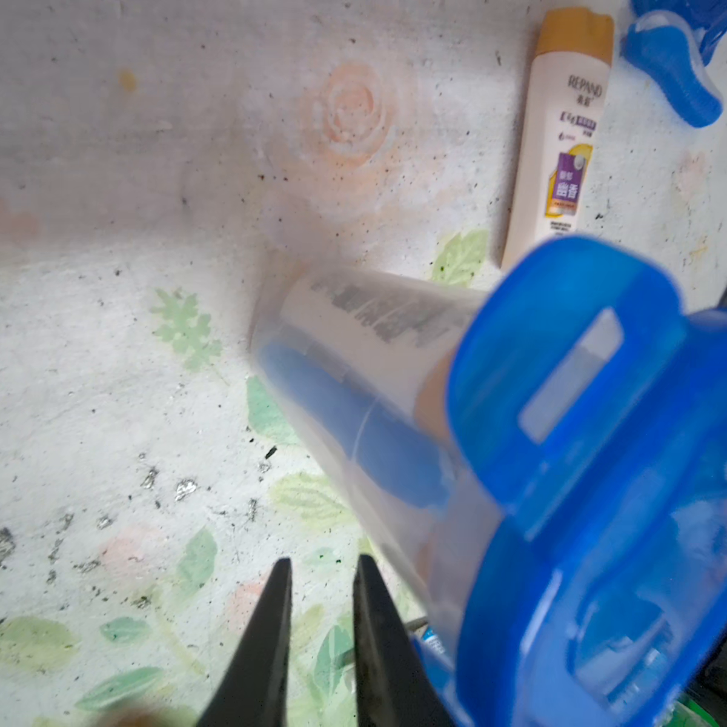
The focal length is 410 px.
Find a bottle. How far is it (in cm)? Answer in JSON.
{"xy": [573, 49], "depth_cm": 19.3}
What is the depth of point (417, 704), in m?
0.058
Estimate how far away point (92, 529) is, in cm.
17.0
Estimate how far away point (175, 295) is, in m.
0.162
